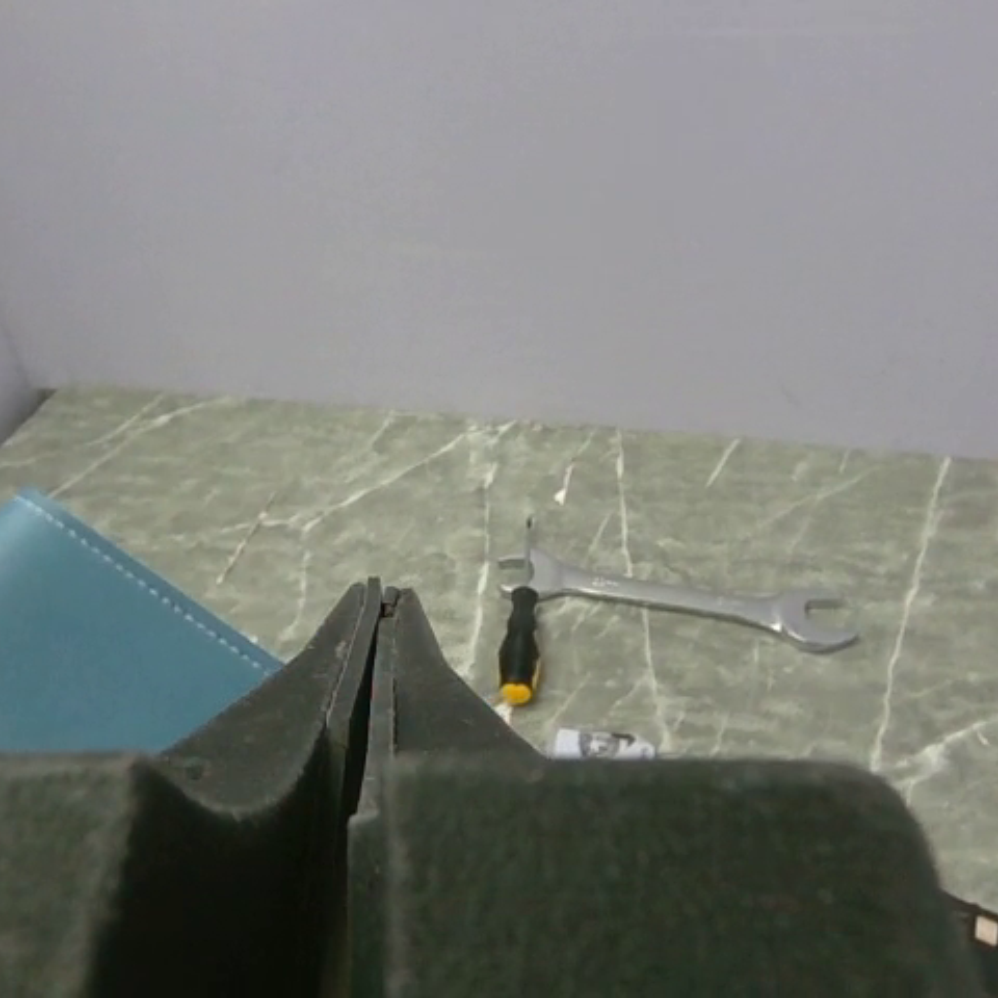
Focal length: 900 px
Pulling the blue card holder at (46, 653) to centre it in the picture: is the trailing edge its left or right side?
left
If the gripper moves right in the camera's view, relative to the screwdriver at (518, 653) is it heading toward it or away from it?
toward it
